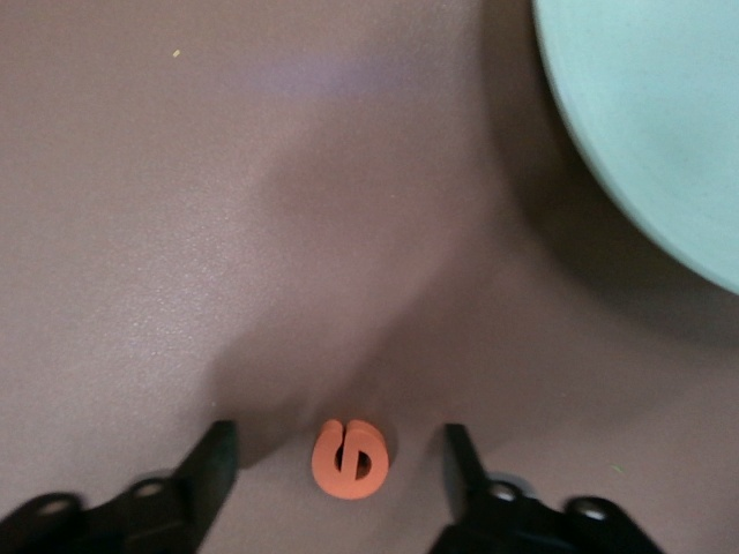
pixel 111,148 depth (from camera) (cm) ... 14.2
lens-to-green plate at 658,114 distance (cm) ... 13.2
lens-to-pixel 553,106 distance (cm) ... 14.0
